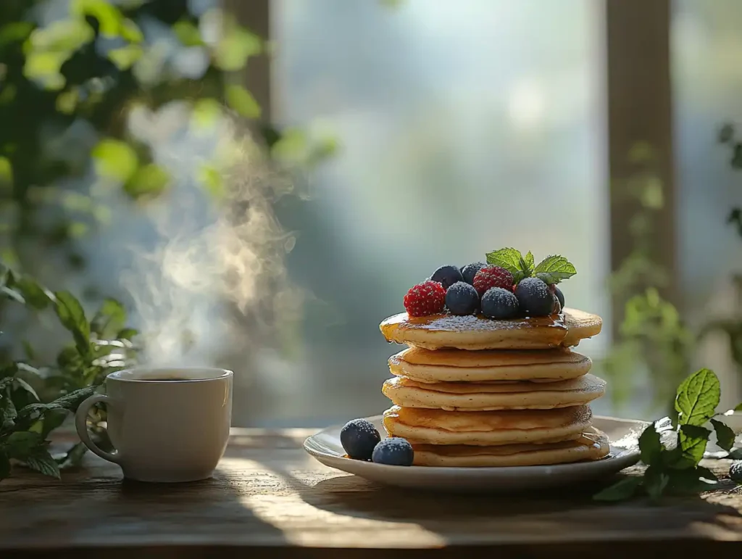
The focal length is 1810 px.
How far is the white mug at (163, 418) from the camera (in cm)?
107.0
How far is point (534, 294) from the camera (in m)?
1.060
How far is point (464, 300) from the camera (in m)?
1.074
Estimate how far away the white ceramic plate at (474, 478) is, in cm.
102.1
